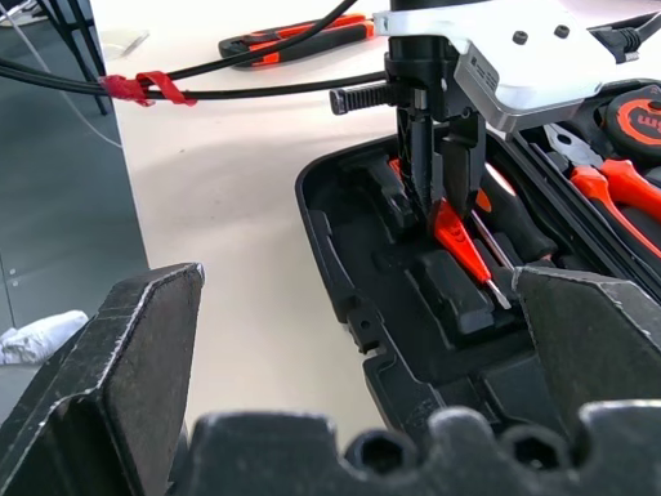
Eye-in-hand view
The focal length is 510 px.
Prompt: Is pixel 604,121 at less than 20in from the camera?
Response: yes

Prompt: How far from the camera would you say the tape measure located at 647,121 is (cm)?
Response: 31.9cm

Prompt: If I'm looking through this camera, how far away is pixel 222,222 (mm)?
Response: 318mm

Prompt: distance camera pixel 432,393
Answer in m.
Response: 0.221m

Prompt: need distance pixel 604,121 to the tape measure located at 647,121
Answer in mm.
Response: 24mm

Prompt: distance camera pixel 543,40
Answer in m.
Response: 0.181m

